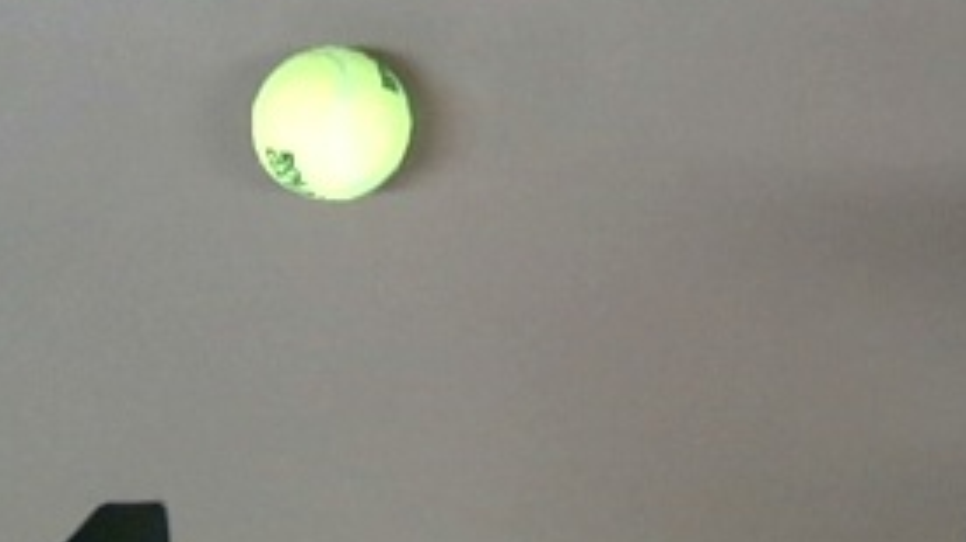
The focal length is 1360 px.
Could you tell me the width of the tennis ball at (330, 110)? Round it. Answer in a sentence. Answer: Edge to edge, the tennis ball at (330, 110) spans 0.07 m.
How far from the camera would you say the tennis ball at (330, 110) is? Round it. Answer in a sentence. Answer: The distance from the camera to the tennis ball at (330, 110) comes out to 0.58 m.
